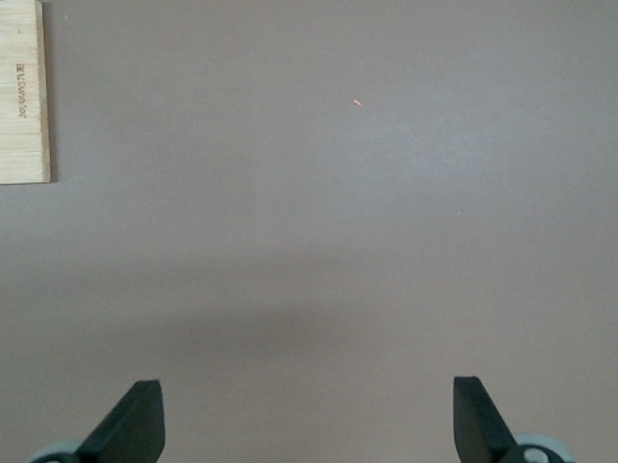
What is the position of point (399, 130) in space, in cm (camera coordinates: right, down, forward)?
(11.8, -13.2, 63.3)

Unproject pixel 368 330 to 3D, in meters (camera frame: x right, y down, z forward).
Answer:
(0.079, 0.131, 0.658)

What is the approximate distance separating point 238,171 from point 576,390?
53.4cm

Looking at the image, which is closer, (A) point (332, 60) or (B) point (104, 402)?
(A) point (332, 60)

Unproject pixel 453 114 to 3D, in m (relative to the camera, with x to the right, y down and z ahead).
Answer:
(0.189, -0.153, 0.625)

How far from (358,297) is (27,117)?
49.0cm

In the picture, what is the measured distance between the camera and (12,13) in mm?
646

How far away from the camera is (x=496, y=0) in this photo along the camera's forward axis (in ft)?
1.994

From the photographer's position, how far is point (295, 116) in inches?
25.30

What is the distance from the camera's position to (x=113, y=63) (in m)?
0.657

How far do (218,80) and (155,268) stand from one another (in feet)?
0.862

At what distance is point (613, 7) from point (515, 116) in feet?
0.624

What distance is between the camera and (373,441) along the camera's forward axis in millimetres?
670

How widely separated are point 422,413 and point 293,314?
21.7 cm

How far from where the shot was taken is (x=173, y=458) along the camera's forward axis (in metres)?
0.695

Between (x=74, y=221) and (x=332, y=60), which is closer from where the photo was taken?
(x=332, y=60)

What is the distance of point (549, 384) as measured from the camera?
2.110ft

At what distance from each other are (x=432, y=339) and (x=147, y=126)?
47.0 cm

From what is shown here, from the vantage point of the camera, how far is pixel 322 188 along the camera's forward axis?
648mm

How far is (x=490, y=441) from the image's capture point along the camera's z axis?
0.372 feet
